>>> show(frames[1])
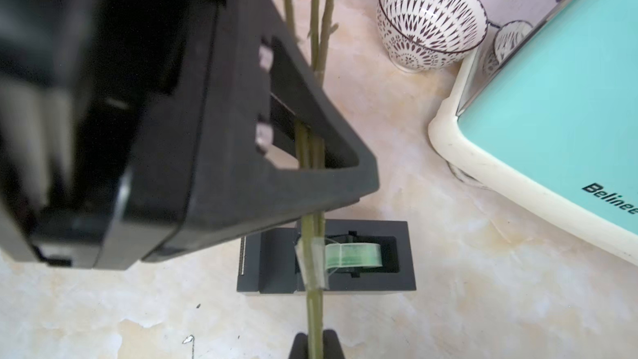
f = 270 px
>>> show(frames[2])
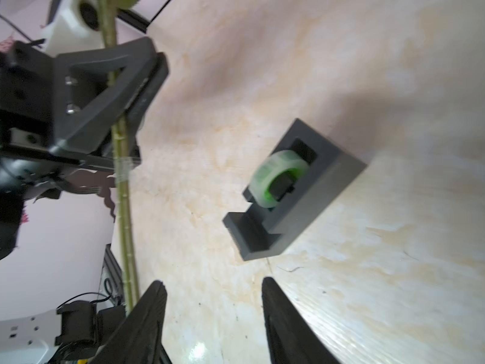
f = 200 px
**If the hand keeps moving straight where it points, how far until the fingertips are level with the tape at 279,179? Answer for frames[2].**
7.5 cm.

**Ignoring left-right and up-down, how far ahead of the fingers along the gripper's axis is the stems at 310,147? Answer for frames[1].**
3.5 cm.

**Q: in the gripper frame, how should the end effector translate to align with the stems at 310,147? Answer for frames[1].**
Left by 0.3 cm / up by 5.6 cm.

